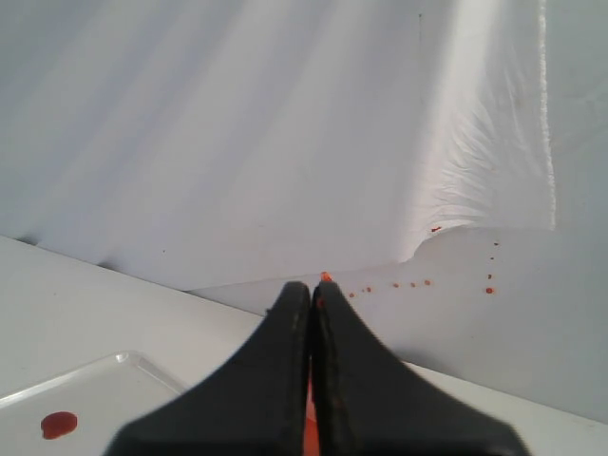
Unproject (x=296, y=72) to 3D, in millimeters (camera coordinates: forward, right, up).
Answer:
(638, -9, 185)

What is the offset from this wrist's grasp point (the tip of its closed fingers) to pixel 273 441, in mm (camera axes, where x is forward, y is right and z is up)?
(-69, -5, 8)

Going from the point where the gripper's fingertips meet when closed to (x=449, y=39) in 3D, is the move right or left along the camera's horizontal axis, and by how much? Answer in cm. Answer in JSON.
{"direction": "right", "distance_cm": 16.6}

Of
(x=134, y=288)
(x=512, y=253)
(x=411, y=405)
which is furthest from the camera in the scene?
(x=134, y=288)

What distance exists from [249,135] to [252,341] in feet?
2.044

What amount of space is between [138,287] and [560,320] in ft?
2.141

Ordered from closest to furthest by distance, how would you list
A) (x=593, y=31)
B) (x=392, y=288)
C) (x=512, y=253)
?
(x=593, y=31) → (x=512, y=253) → (x=392, y=288)

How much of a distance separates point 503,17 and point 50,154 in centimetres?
76.7

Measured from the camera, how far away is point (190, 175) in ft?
2.456

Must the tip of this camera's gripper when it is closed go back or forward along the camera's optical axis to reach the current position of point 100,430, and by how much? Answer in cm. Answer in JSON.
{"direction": "forward", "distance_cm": 36.8}

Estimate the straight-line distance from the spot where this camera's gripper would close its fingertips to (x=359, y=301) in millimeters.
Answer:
591

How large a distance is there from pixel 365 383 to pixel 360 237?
586 mm

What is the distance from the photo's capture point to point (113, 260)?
863mm

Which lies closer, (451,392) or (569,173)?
(569,173)

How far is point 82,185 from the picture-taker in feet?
2.776

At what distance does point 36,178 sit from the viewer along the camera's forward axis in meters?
0.889

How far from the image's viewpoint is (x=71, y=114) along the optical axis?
818 millimetres

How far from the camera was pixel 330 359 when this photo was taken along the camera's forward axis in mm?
80

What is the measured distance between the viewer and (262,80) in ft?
2.172

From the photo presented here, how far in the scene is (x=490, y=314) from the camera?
636 mm

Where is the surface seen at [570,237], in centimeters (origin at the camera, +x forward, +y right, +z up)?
(57.4, 32.4, -3.5)

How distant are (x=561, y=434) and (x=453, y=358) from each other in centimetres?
15.2

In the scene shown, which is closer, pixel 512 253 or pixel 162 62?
pixel 512 253

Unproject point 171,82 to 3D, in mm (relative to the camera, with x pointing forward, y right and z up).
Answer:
(725, -204, 195)

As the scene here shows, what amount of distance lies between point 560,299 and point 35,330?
69.8 centimetres

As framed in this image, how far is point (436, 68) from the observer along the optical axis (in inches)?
21.70

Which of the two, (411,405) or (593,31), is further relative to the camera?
(593,31)
